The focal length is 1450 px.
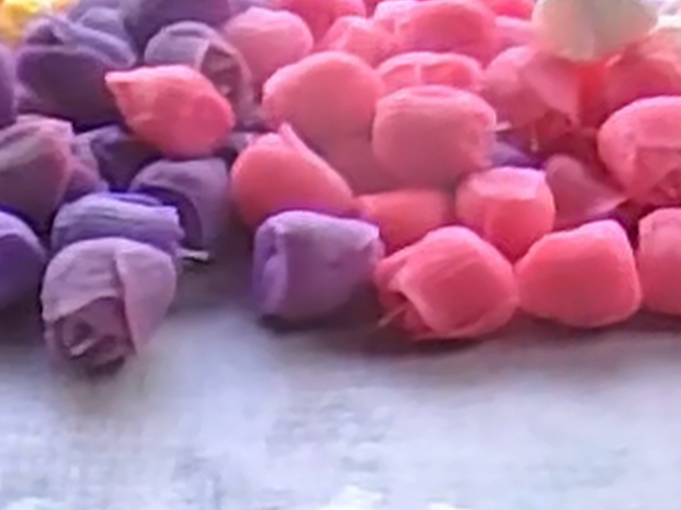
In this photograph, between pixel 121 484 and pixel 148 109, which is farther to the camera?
pixel 148 109

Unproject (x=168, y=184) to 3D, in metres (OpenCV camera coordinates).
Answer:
(-0.061, -0.025, 0.517)

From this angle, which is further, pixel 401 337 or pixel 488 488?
pixel 401 337

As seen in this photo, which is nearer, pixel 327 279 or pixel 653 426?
pixel 653 426

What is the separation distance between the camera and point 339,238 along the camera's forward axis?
48.7 cm

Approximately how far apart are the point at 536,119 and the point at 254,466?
204 millimetres

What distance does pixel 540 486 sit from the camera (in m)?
0.411

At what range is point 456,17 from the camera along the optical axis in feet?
1.967

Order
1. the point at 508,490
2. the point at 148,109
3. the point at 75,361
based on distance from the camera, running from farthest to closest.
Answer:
1. the point at 148,109
2. the point at 75,361
3. the point at 508,490

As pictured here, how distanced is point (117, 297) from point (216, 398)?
0.145 ft

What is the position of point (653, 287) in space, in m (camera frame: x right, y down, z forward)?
(0.108, 0.011, 0.492)

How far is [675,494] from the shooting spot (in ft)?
1.349

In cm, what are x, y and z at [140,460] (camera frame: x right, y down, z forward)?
(-5.7, 5.9, 42.0)

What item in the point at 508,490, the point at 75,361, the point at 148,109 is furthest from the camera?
the point at 148,109

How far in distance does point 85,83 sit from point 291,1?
0.109 meters

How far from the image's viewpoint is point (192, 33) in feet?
1.895

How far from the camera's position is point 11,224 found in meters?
0.485

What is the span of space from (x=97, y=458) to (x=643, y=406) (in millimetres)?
169

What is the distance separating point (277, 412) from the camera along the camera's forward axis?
44.3 cm

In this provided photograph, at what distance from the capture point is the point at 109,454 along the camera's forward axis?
42.4cm

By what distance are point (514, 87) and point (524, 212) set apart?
0.082 meters

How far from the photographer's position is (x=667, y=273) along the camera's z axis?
492 mm

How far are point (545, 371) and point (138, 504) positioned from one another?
146 millimetres
